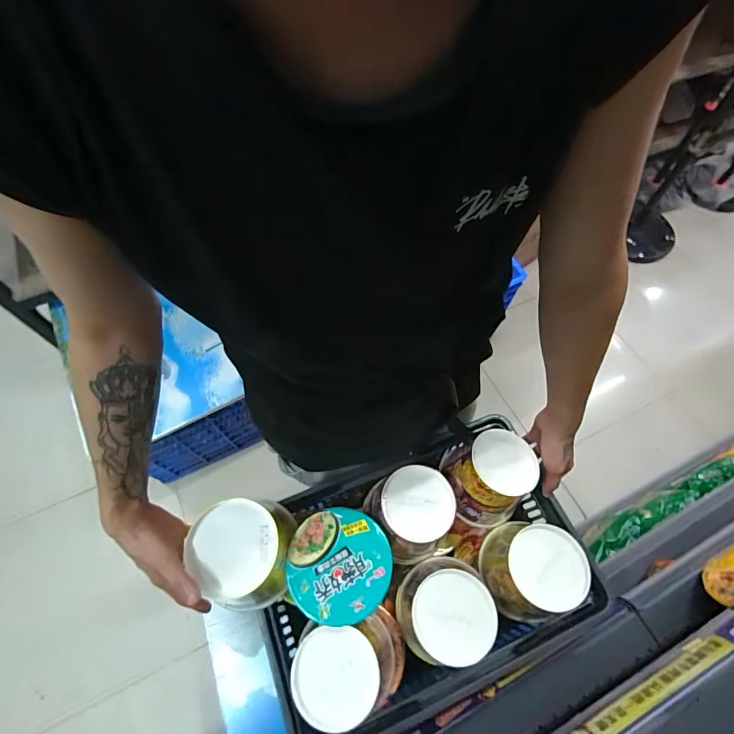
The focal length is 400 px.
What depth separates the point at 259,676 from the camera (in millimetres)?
749

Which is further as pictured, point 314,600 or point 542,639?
point 542,639

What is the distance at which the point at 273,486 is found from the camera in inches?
59.27

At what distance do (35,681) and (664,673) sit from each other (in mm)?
1693

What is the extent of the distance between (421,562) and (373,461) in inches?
7.02

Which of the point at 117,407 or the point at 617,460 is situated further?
the point at 617,460

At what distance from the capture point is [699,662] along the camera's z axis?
0.40m

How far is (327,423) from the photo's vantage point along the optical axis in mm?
452

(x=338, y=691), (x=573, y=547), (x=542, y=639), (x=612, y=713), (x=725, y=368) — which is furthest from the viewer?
(x=725, y=368)

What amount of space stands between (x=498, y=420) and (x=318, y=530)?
13.75 inches

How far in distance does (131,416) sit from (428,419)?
0.34 metres

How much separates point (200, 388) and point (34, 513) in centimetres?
108.8

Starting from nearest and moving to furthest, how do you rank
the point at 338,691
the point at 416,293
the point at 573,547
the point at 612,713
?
the point at 416,293, the point at 612,713, the point at 338,691, the point at 573,547

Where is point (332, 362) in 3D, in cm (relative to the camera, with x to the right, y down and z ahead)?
(-3.2, -0.4, 38.3)

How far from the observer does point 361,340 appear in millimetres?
371

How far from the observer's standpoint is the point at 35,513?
1.57 m

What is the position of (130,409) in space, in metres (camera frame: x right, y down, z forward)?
(-0.258, 0.047, 0.442)

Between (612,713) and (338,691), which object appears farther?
(338,691)

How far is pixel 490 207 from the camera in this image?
263mm

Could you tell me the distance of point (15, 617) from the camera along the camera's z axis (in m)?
1.33

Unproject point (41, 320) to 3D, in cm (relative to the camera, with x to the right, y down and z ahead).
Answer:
(-94.3, -13.4, 117.3)

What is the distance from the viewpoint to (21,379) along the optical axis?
1.74 m

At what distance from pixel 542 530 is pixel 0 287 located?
140.7cm
